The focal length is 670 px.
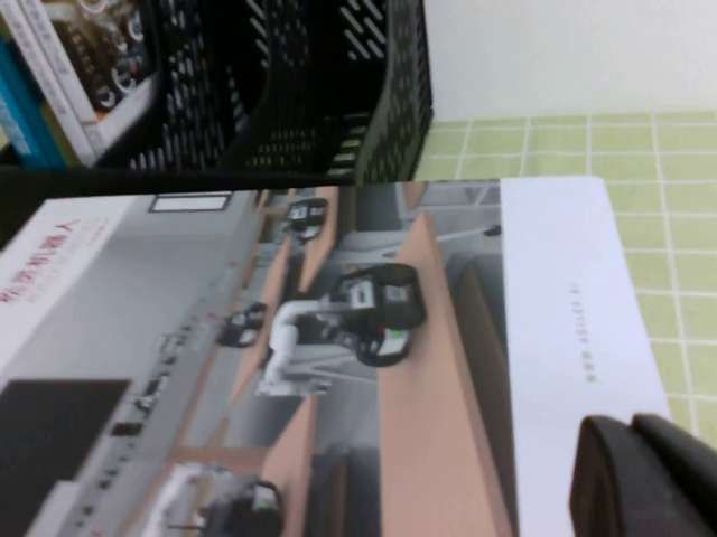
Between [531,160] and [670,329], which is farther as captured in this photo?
[531,160]

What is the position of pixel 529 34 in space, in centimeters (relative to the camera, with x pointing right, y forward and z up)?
(11.7, 44.5, 15.9)

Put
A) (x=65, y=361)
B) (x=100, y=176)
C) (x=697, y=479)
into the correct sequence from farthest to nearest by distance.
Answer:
1. (x=100, y=176)
2. (x=65, y=361)
3. (x=697, y=479)

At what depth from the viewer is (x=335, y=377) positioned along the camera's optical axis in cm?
21.1

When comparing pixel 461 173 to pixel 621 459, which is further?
pixel 461 173

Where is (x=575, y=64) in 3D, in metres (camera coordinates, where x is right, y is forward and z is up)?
(0.149, 0.450, 0.140)

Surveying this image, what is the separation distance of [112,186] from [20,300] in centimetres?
11.4

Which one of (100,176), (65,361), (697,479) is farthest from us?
(100,176)

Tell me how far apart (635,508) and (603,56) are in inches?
16.54

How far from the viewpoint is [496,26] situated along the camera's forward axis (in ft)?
1.467

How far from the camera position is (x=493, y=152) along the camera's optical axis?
44.6cm

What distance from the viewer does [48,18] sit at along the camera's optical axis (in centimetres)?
40.7

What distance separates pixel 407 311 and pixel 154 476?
0.309ft

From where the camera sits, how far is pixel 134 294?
27.1 cm

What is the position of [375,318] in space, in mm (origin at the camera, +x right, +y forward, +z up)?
(9, 228, -14)

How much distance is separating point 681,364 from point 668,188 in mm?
135

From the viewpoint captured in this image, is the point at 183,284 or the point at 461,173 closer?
the point at 183,284

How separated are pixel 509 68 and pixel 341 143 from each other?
0.127 m

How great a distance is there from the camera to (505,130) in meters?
0.464

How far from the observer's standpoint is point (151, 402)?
0.222m

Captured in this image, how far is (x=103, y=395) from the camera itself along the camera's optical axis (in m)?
0.229

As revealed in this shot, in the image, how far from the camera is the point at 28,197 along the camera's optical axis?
1.352 feet

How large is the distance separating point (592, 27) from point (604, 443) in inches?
15.66
